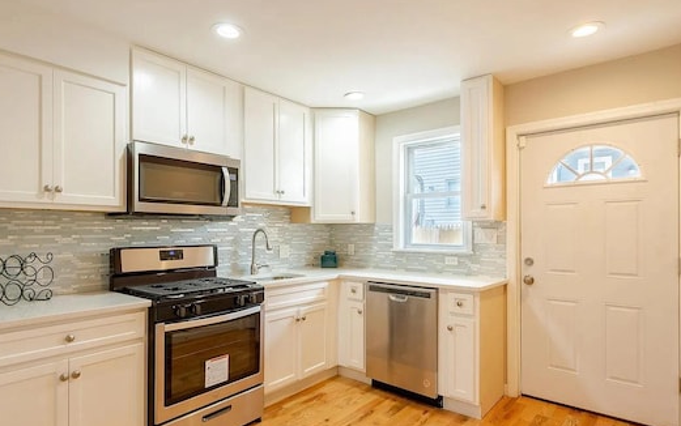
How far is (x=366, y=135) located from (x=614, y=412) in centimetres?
284

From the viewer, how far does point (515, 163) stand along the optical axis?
128 inches

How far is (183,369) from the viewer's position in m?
2.29

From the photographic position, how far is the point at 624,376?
2.84 m

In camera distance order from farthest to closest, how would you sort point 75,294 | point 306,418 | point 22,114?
1. point 306,418
2. point 75,294
3. point 22,114

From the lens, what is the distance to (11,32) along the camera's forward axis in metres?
1.91

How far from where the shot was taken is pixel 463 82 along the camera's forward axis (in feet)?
10.5

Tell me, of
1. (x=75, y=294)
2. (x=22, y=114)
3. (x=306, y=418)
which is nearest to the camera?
(x=22, y=114)

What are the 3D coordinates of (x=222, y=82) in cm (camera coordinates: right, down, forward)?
(-87, -95, 296)

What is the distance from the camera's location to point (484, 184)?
3126 millimetres

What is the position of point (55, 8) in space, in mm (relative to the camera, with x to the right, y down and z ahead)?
(-1458, -1045, 2011)

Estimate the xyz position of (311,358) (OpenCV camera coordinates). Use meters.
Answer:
(-0.24, 1.16, 3.27)

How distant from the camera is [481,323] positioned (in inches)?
114

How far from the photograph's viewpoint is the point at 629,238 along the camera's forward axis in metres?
2.83

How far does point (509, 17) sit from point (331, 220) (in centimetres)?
214

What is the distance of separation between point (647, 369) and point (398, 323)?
1582 mm

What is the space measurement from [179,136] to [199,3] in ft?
3.02

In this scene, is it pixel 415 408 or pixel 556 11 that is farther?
pixel 415 408

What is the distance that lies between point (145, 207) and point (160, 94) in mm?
729

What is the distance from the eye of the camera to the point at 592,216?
2.96m

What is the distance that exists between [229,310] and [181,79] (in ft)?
5.08

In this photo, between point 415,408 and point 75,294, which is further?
point 415,408

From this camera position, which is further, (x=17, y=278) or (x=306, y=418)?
(x=306, y=418)
